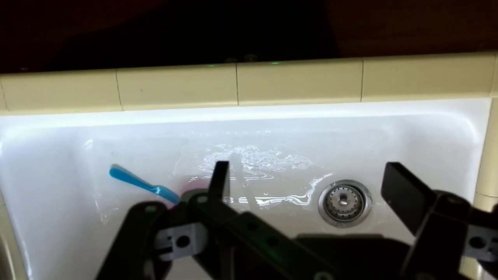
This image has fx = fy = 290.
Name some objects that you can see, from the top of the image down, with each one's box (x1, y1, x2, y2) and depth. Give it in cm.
white sink: [0, 99, 490, 280], 55.2 cm
blue plastic utensil: [109, 165, 179, 204], 58.9 cm
metal sink drain strainer: [318, 180, 372, 228], 60.7 cm

